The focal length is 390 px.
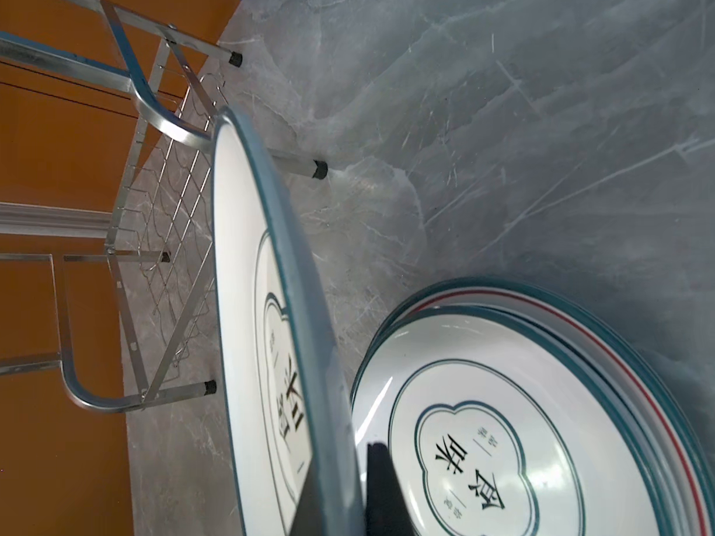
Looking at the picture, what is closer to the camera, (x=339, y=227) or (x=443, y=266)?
(x=443, y=266)

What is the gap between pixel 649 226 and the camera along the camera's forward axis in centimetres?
19.3

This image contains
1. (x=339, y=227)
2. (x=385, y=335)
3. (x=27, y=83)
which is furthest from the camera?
(x=27, y=83)

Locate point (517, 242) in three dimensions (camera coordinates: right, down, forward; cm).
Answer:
(9.8, -1.6, 23.9)

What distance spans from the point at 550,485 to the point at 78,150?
82.6 centimetres

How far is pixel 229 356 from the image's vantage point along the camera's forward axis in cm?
20.1

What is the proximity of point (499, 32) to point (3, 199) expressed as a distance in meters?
0.93

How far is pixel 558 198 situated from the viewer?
223 millimetres

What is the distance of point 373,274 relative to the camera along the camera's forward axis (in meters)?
0.32

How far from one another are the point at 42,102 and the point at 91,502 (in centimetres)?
64.5

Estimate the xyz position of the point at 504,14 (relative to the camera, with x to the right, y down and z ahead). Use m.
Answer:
(0.095, -0.155, 0.244)

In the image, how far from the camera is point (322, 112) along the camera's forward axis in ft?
1.22

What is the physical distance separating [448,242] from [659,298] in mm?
122

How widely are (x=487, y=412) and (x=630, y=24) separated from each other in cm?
20.7

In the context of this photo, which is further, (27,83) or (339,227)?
(27,83)

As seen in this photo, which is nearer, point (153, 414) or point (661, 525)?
point (661, 525)

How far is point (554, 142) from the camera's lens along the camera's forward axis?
0.22 meters

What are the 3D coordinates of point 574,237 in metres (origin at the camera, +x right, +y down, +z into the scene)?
(0.120, -0.016, 0.217)

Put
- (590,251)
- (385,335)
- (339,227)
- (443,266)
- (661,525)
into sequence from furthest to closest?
1. (339,227)
2. (443,266)
3. (385,335)
4. (590,251)
5. (661,525)

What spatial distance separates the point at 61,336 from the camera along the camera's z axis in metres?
0.46

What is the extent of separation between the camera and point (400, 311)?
0.26m

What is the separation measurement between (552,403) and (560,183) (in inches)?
4.44

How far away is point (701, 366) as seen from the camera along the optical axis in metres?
0.18
